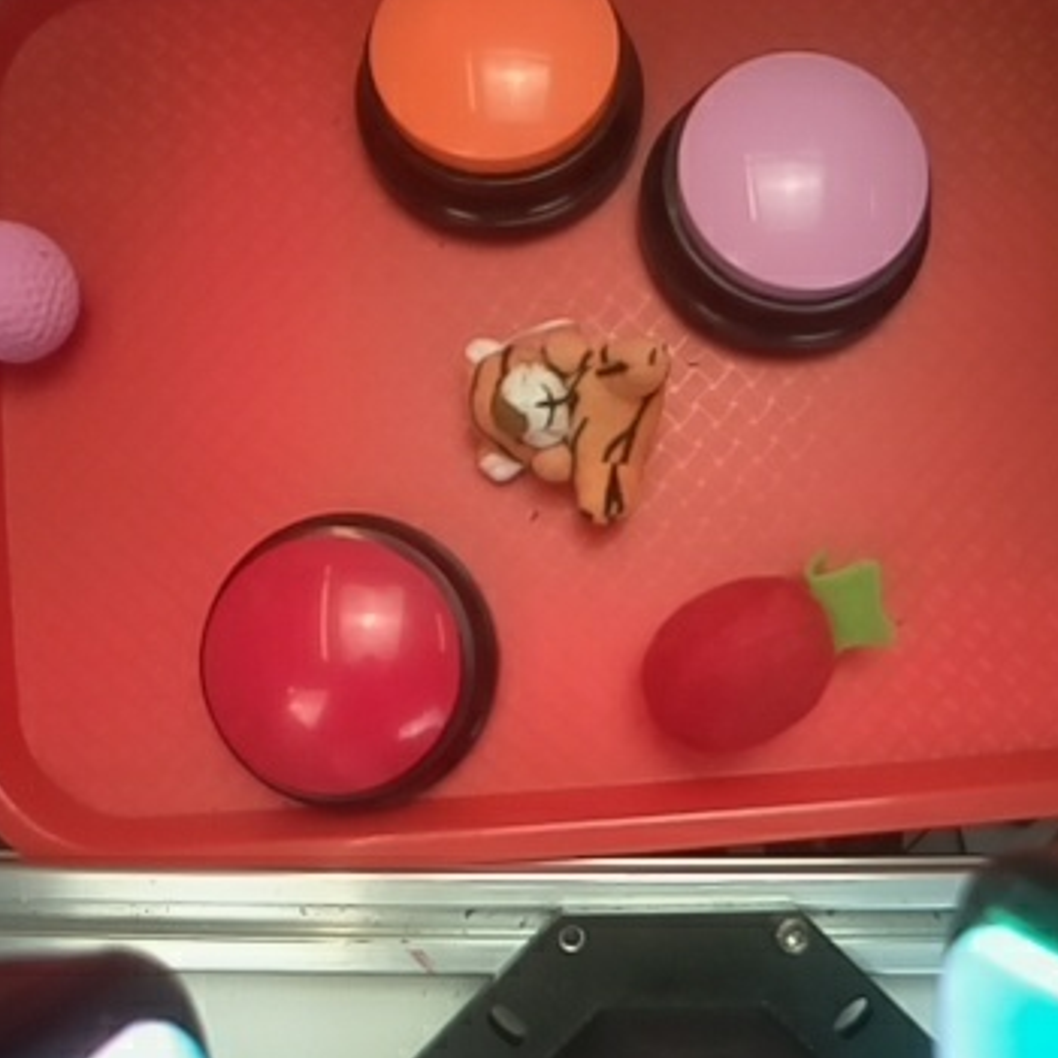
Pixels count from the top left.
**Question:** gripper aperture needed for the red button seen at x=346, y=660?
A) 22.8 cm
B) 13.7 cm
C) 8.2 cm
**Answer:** C

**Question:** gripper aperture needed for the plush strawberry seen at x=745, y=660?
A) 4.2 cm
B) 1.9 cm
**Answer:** A

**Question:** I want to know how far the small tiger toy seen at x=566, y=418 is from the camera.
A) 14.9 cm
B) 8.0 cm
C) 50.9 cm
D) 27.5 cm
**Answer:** D

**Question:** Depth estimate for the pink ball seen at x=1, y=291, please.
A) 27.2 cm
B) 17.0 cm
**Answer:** A

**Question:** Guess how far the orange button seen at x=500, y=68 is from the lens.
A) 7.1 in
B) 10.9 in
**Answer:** B

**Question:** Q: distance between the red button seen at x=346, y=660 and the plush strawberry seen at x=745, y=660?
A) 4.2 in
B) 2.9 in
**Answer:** A

